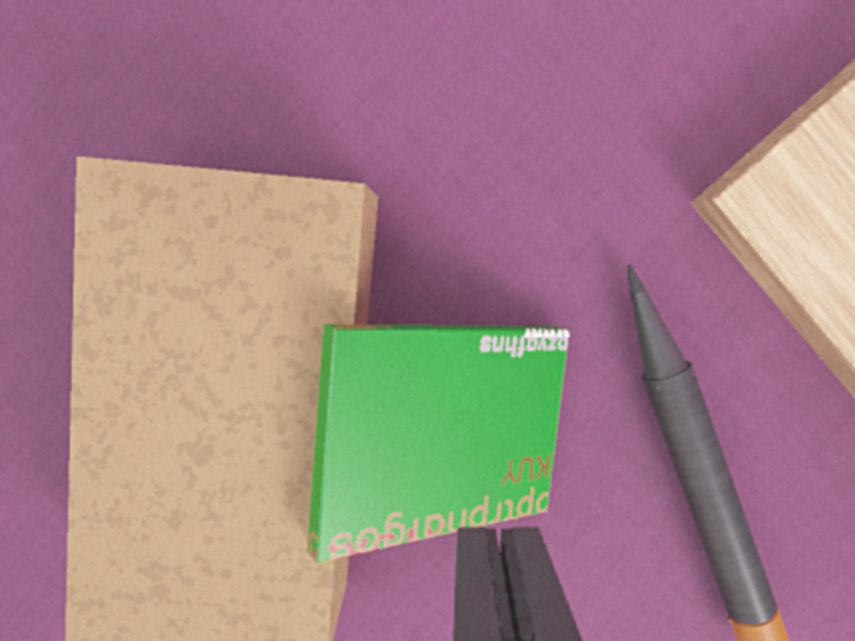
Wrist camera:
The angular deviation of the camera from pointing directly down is 7°.
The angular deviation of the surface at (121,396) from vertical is 90°.
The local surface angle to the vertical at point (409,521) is 57°.
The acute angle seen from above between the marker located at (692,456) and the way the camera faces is 24°.
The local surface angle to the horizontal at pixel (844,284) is 0°.
